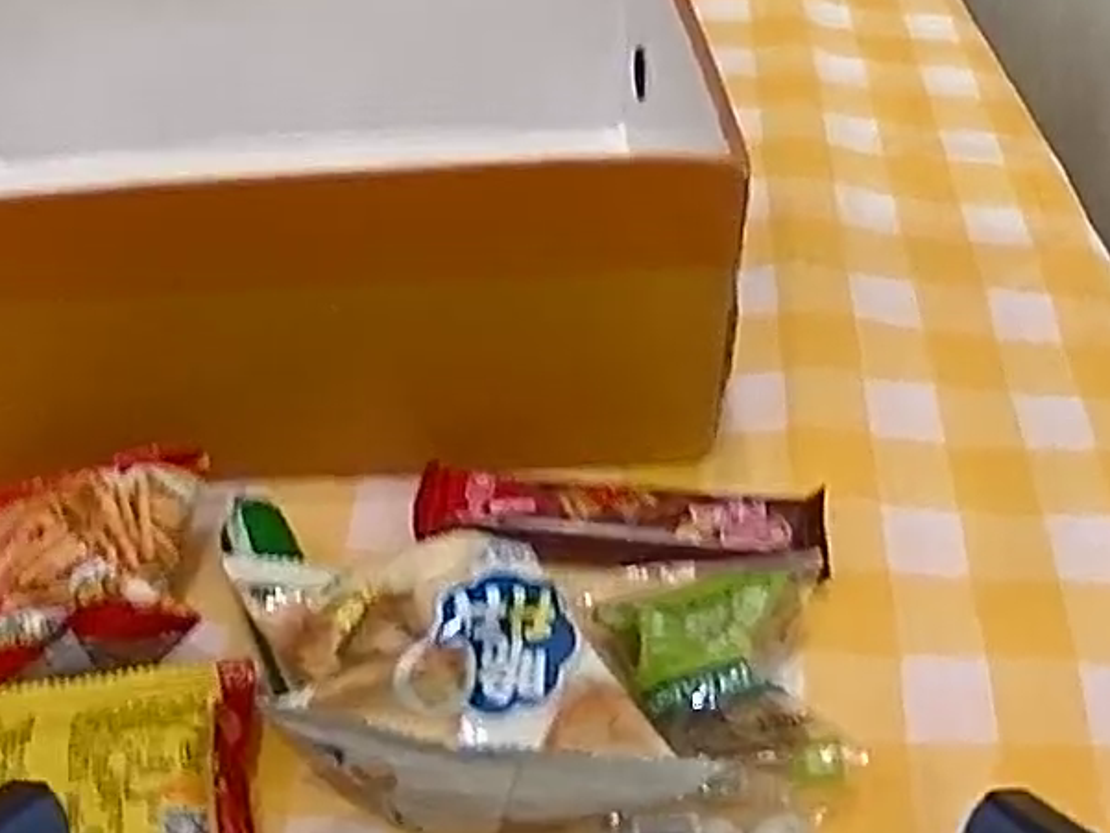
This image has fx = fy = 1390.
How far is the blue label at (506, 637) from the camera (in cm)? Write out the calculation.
Physical span: about 3.4 cm
Edges: (475, 577), (542, 705)
Apparent span = sqrt((542 - 475)^2 + (705 - 577)^2) = 144 px
Depth = focal length * physical span / apparent span = 1390 * 3.4 / 144 = 32.8 cm
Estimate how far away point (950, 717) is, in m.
0.377
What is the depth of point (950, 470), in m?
0.449
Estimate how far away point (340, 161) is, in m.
0.582
